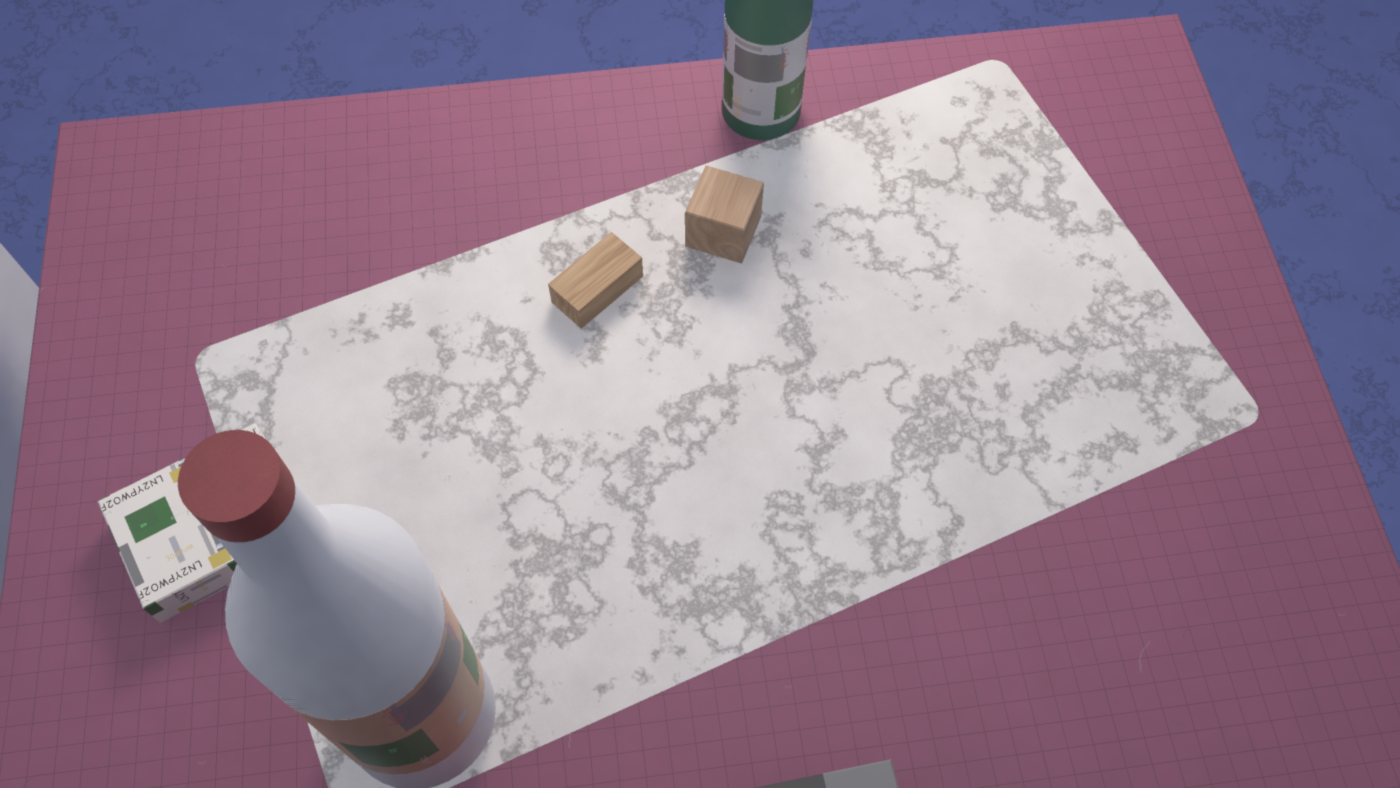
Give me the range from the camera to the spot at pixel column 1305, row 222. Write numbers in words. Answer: one hundred sixty centimetres
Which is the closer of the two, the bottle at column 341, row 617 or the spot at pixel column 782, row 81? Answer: the bottle at column 341, row 617
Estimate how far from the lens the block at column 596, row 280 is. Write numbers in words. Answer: seventy-four centimetres
